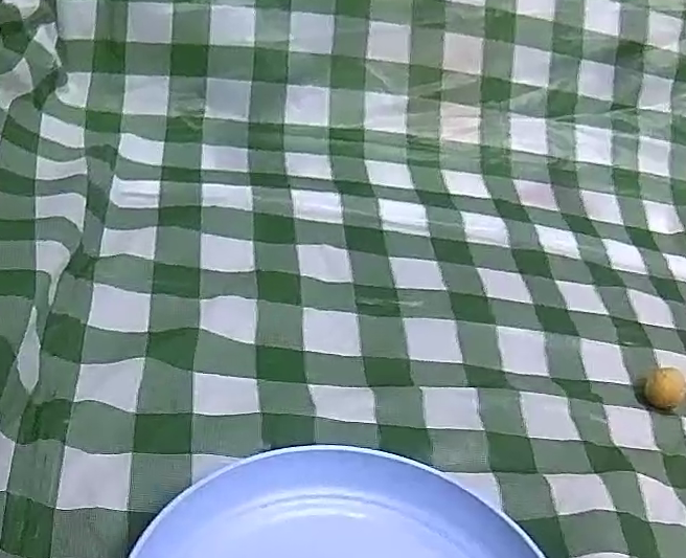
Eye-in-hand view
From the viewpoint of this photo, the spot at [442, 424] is 16.1 inches away.
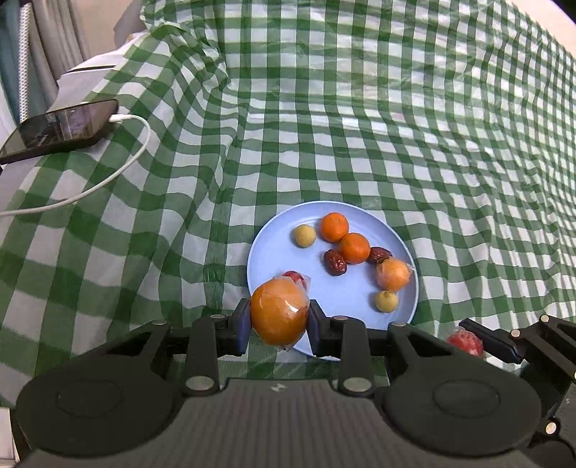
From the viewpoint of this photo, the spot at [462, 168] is 17.4 inches away.
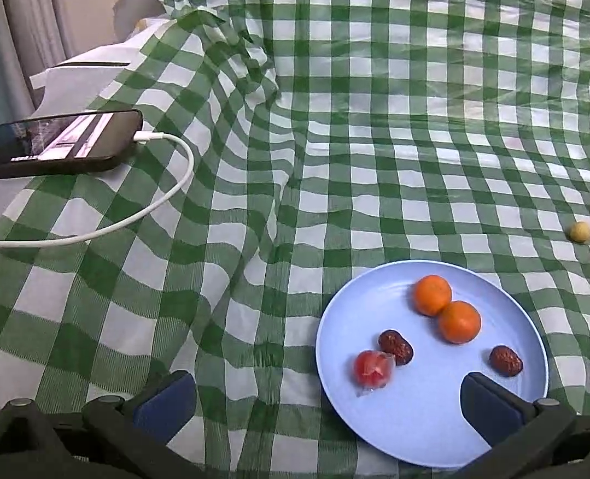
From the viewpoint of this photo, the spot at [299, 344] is 13.3 inches away.
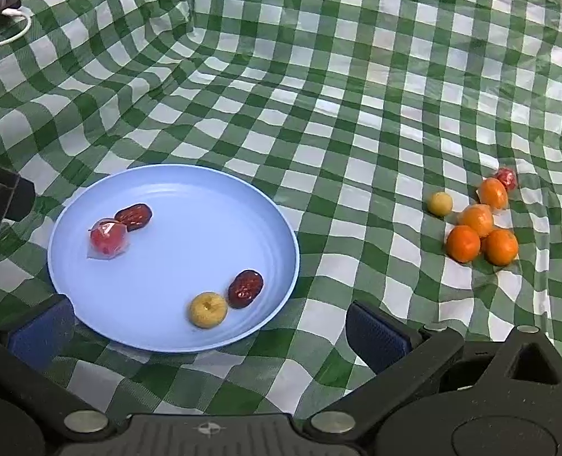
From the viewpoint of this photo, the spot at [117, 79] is 17.8 inches away.
